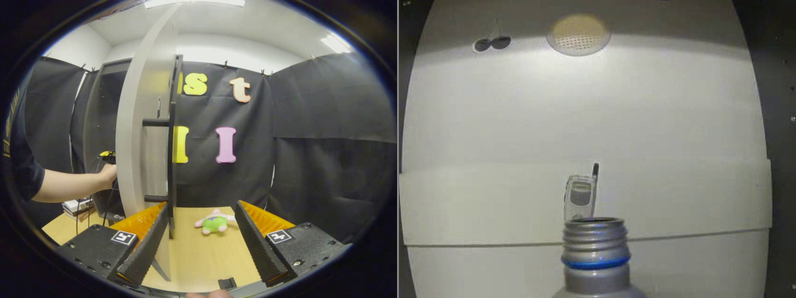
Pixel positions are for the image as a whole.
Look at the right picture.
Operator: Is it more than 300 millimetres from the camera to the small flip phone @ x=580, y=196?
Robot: No
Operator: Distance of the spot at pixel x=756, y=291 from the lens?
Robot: 21.9 centimetres
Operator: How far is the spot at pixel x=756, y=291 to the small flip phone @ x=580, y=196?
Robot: 18.9 centimetres
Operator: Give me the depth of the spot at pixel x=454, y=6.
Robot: 27.6 centimetres
